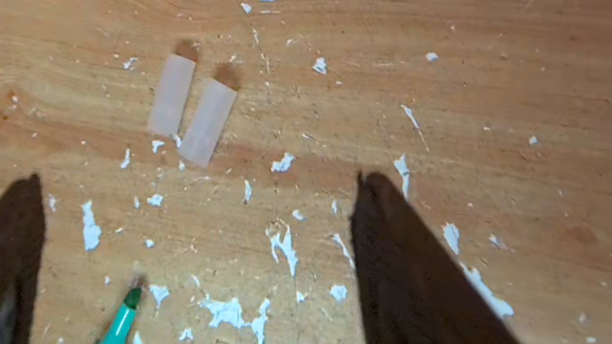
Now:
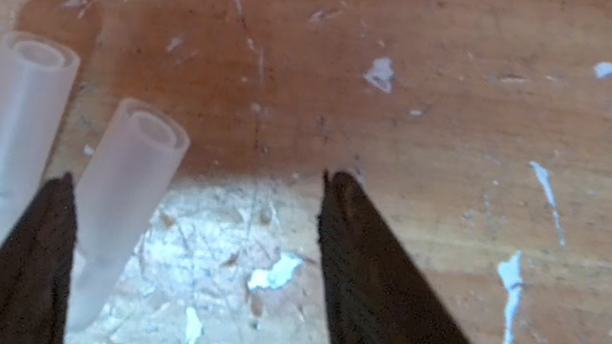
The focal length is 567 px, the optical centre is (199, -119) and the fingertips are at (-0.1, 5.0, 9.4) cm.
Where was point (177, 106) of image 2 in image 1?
[235, 84]
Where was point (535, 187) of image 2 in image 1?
[406, 118]
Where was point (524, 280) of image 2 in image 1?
[410, 170]
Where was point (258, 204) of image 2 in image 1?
[271, 128]
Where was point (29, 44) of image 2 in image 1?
[178, 61]
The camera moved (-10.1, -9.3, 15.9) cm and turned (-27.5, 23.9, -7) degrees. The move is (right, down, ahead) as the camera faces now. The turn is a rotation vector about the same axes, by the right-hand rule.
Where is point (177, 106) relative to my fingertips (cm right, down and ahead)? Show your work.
In image 1: (235, 84)
Lens distortion: small
Without the rotation = (235, 84) rotated by (27.5, -23.9, 7) degrees = (-19, -208)
Disparity in y = -208 - 106 = -314 px
Pixels from centre = -208 - (-119) = -89 px
Depth = (focal length * move down - pixels from centre * move ahead) / disparity = (567 * (-9.3) - (-89) * 15.9) / (-314) = (-5273.1 - (-1415.1)) / (-314) = -3858 / (-314) = 12.3 cm
Right of the camera: about -0.5 cm
Down from the camera: about 4.6 cm
From the fingertips = (right, down, depth) - fingertips = (-0.5, 4.6, 12.3) - (-0.1, 5.0, 9.4) = (-0.4, -0.4, 2.9) cm
Is that point where the fingertips would close? no
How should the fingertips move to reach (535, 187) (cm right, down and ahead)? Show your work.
In image 1: (406, 118)
Lens distortion: small
Without the rotation = (406, 118) rotated by (27.5, -23.9, 7) degrees = (141, -168)
Disparity in x = 141 - 535 = -394 px
Pixels from centre = 141 - 199 = -58 px
Depth = (focal length * move right - pixels from centre * move ahead) / disparity = (567 * (-10.1) - (-58) * 15.9) / (-394) = (-5726.7 - (-922.2)) / (-394) = -4804.5 / (-394) = 12.2 cm
Right of the camera: about 7.3 cm
Down from the camera: about 6.2 cm
From the fingertips = (right, down, depth) - fingertips = (7.3, 6.2, 12.2) - (-0.1, 5.0, 9.4) = (7.4, 1.2, 2.8) cm
Is that point where the fingertips would close? no
